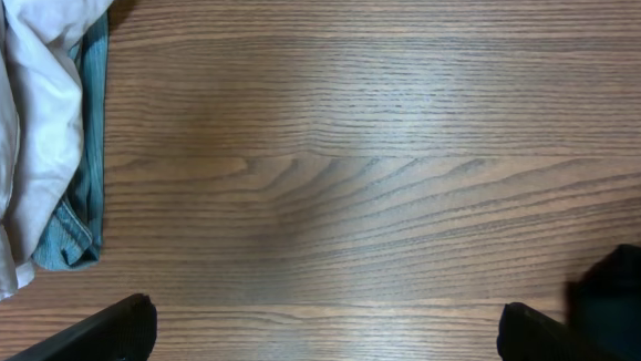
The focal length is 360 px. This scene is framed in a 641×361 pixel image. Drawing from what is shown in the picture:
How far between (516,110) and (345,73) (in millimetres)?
136

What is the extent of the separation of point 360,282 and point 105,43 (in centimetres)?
26.5

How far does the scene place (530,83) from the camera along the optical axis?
27.3cm

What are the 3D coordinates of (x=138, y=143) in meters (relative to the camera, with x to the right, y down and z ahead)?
(-0.138, -0.028, 0.278)

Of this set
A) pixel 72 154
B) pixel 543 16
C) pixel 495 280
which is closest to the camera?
pixel 72 154

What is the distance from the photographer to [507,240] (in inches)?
11.50

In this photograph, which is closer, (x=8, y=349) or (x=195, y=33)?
(x=195, y=33)

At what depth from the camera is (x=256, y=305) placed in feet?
0.978

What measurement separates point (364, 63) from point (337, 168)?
0.268 feet

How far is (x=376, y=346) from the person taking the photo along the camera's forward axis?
0.305 metres

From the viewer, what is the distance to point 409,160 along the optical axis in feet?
0.923

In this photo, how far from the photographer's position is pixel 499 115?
0.908 feet

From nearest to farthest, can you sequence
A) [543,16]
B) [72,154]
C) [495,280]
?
[72,154]
[543,16]
[495,280]

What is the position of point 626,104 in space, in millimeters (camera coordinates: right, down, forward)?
(242, -60, 276)

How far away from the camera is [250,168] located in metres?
0.282

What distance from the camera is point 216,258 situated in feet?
0.957

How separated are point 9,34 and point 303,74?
172 millimetres

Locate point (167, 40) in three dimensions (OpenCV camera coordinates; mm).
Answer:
(-112, -102, 267)

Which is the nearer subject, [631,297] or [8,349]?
[631,297]

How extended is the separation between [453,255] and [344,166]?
0.117 meters

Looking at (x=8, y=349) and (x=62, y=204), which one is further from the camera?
(x=8, y=349)

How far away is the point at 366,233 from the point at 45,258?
0.225 metres

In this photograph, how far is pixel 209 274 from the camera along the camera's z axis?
294 millimetres
